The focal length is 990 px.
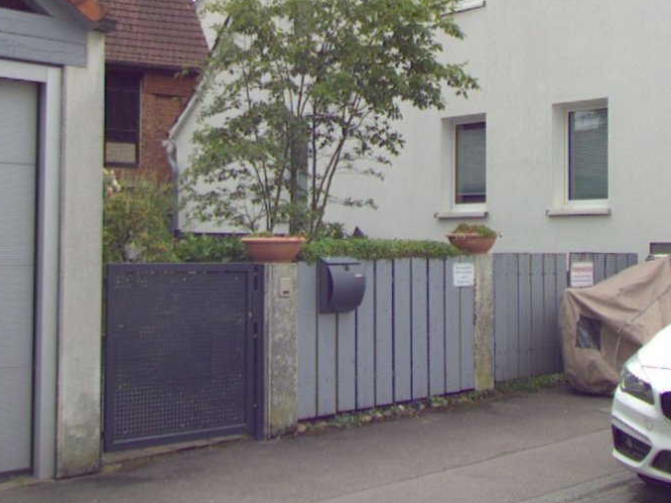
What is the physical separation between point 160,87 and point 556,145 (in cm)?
1983

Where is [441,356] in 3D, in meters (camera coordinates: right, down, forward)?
(0.91, 0.87, 8.54)

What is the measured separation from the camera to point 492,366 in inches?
356

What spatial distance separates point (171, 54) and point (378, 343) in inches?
919

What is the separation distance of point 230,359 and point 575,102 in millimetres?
6386

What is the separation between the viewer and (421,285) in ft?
27.5

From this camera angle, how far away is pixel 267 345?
723cm

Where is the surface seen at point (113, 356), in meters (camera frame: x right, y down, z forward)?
(-1.45, 0.66, 6.42)

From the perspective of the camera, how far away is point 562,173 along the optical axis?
11.9 metres

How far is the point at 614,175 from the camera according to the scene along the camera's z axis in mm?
11148

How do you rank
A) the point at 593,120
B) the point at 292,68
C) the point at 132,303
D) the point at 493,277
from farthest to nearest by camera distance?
the point at 593,120, the point at 292,68, the point at 493,277, the point at 132,303

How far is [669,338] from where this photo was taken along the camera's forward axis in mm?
5891

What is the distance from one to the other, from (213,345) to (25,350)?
139 centimetres

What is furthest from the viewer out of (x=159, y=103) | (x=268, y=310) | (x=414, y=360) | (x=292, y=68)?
(x=159, y=103)

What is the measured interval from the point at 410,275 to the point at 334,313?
92 centimetres

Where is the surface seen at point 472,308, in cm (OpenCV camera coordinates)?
(122, 49, 882)

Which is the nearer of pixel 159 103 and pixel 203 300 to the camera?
pixel 203 300

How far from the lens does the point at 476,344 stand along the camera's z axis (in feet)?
29.1

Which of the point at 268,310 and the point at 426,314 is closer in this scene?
the point at 268,310

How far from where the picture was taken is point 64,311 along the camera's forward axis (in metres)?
6.15

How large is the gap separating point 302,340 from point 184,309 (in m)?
1.10

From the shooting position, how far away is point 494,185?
12.4 m

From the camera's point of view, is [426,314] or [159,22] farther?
[159,22]
